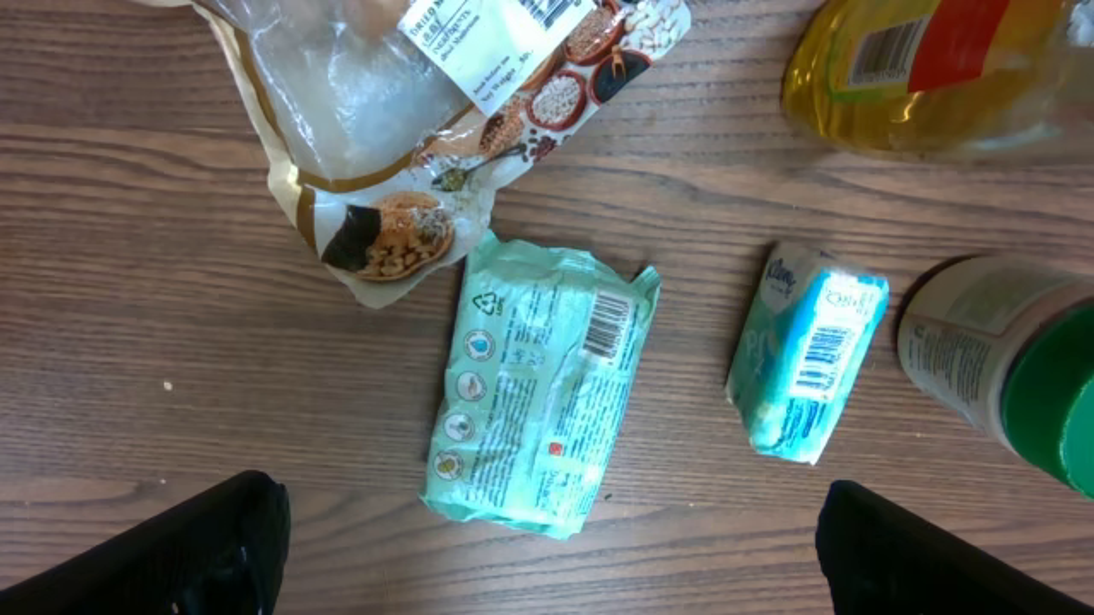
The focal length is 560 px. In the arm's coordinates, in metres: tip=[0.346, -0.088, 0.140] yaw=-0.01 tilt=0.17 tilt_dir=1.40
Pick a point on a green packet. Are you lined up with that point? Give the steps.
Green packet: at (552, 318)
Where the gripper would land: (538, 304)
Gap right in the image ≈ 0.005 m
Gap up in the image ≈ -0.006 m
Image right, in the arm's axes = (cos(yaw), sin(yaw)) = (cos(-0.01), sin(-0.01)) = (1.000, -0.010)
Image up, in the arm's axes = (-sin(yaw), cos(yaw)) = (0.010, 1.000)
Move = gap right × image right + gap up × image up = 0.005 × (1.000, -0.010) + (-0.006) × (0.010, 1.000) = (0.005, -0.006) m
New position = tip + move = (0.346, -0.088) + (0.005, -0.006) = (0.351, -0.094) m
Length of the move = √(0.005² + (-0.006)²) = 0.008 m
Lined up (within 0.02 m)? 0.008 < 0.02, so yes
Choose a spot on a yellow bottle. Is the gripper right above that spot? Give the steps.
Yellow bottle: at (925, 79)
Where the gripper would land: (538, 304)
Gap right in the image ≈ 0.095 m
Gap up in the image ≈ 0.075 m
Image right, in the arm's axes = (cos(yaw), sin(yaw)) = (cos(-0.01), sin(-0.01)) = (1.000, -0.010)
Image up, in the arm's axes = (-sin(yaw), cos(yaw)) = (0.010, 1.000)
Move = gap right × image right + gap up × image up = 0.095 × (1.000, -0.010) + 0.075 × (0.010, 1.000) = (0.096, 0.074) m
New position = tip + move = (0.346, -0.088) + (0.096, 0.074) = (0.442, -0.014) m
Length of the move = √(0.096² + 0.074²) = 0.121 m
Lined up (within 0.02 m)? 0.121 ≥ 0.02, so no
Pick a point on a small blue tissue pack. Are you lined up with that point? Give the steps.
Small blue tissue pack: at (823, 299)
Where the gripper would land: (538, 304)
Gap right in the image ≈ 0.095 m
Gap up in the image ≈ 0.009 m
Image right, in the arm's axes = (cos(yaw), sin(yaw)) = (cos(-0.01), sin(-0.01)) = (1.000, -0.010)
Image up, in the arm's axes = (-sin(yaw), cos(yaw)) = (0.010, 1.000)
Move = gap right × image right + gap up × image up = 0.095 × (1.000, -0.010) + 0.009 × (0.010, 1.000) = (0.095, 0.008) m
New position = tip + move = (0.346, -0.088) + (0.095, 0.008) = (0.441, -0.080) m
Length of the move = √(0.095² + 0.008²) = 0.095 m
Lined up (within 0.02 m)? 0.095 ≥ 0.02, so no
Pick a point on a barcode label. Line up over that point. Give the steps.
Barcode label: at (609, 323)
Where the gripper would land: (538, 304)
Gap right in the image ≈ 0.027 m
Gap up in the image ≈ -0.009 m
Image right, in the arm's axes = (cos(yaw), sin(yaw)) = (cos(-0.01), sin(-0.01)) = (1.000, -0.010)
Image up, in the arm's axes = (-sin(yaw), cos(yaw)) = (0.010, 1.000)
Move = gap right × image right + gap up × image up = 0.027 × (1.000, -0.010) + (-0.009) × (0.010, 1.000) = (0.027, -0.009) m
New position = tip + move = (0.346, -0.088) + (0.027, -0.009) = (0.373, -0.097) m
Length of the move = √(0.027² + (-0.009)²) = 0.028 m
Lined up already (within 0.02 m)? 0.028 ≥ 0.02, so no
